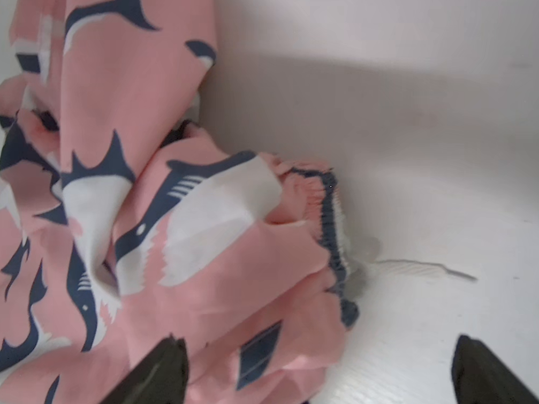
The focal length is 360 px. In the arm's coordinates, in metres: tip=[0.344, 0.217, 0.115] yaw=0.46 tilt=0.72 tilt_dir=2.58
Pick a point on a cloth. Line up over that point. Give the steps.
Cloth: at (140, 237)
Going straight down, the gripper lands at: (397, 281)
Error right in the picture ≈ -0.090 m
Error up in the picture ≈ 0.024 m
Picture right, in the arm's axes = (cos(yaw), sin(yaw)) = (cos(0.46), sin(0.46)) = (0.896, 0.444)
Picture up, in the arm's axes = (-sin(yaw), cos(yaw)) = (-0.444, 0.896)
Move = error right * picture right + error up * picture up = -0.090 * (0.896, 0.444) + 0.024 * (-0.444, 0.896) = (-0.091, -0.018) m
New position = tip + move = (0.344, 0.217) + (-0.091, -0.018) = (0.253, 0.199) m
Distance to move = sqrt((-0.091)^2 + (-0.018)^2) = 0.093 m
Lined up before moving (within 0.02 m)? 0.093 >= 0.02, so no
